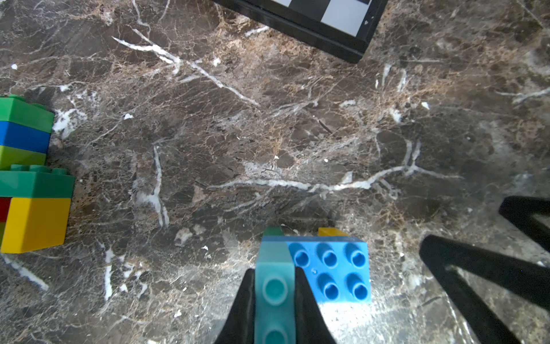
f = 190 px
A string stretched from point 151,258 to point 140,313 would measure 42 millimeters.
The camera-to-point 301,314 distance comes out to 61 millimeters.
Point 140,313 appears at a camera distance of 163 millimeters.
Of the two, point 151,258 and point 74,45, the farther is point 74,45.
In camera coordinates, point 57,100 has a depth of 193 millimeters.
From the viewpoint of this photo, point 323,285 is 105 millimeters away.
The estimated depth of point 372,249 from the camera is 168 millimeters.
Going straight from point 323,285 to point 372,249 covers 87 millimeters.
